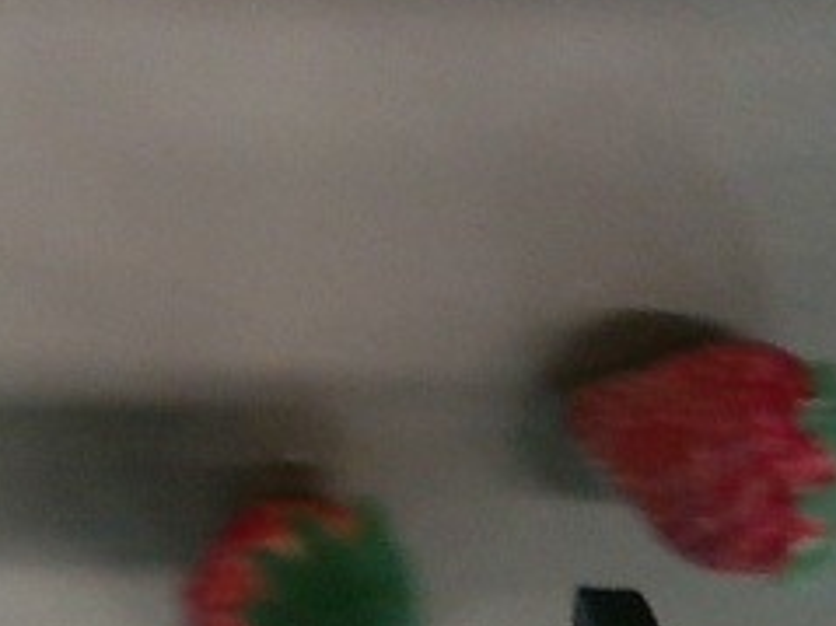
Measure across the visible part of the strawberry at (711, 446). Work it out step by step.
Real size ≈ 2.8 cm
Edge pixels: (711, 340), (711, 568)
Size in pixels = 568 - 340 = 228 px
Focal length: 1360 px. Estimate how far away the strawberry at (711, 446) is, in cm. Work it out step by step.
Depth = focal length · real size / size in pixels = 1360 · 2.8 / 228 = 16.7 cm
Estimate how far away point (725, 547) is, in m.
0.167
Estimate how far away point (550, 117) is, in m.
0.175
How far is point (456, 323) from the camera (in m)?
0.185
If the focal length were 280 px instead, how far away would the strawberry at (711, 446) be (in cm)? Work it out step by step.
Depth = focal length · real size / size in pixels = 280 · 2.8 / 228 = 3.4 cm
